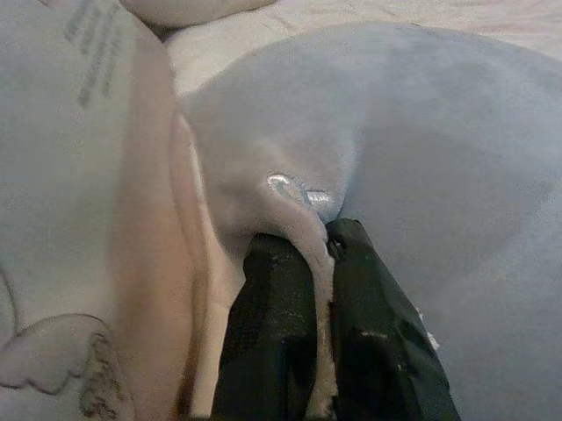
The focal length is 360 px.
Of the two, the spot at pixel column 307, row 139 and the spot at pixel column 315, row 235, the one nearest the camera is the spot at pixel column 315, row 235.
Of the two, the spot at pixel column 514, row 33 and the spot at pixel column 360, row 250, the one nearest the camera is the spot at pixel column 360, row 250.
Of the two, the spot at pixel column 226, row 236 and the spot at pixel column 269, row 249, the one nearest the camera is the spot at pixel column 269, row 249.
